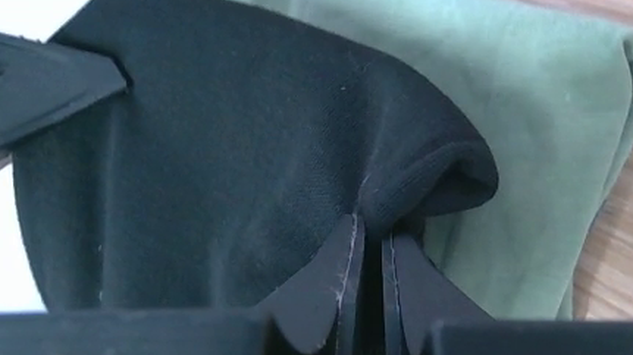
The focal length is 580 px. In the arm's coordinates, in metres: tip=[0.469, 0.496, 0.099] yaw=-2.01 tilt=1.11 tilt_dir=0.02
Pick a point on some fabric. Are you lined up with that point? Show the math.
Fabric: pixel (555, 88)
Spot straight below the gripper: (443, 226)
Gap right in the image ≈ 0.035 m
Gap up in the image ≈ 0.038 m
Image right, in the arm's axes = (cos(yaw), sin(yaw)) = (cos(-2.01), sin(-2.01)) = (-0.425, -0.905)
Image up, in the arm's axes = (-sin(yaw), cos(yaw)) = (0.905, -0.425)
Move = gap right · image right + gap up · image up = 0.035 · (-0.425, -0.905) + 0.038 · (0.905, -0.425) = (0.020, -0.048) m
Goal = tip + move = (0.469, 0.496) + (0.020, -0.048) = (0.489, 0.448) m
Length of the move = √(0.020² + (-0.048)²) = 0.052 m
Lined up (within 0.02 m)? 0.052 ≥ 0.02, so no
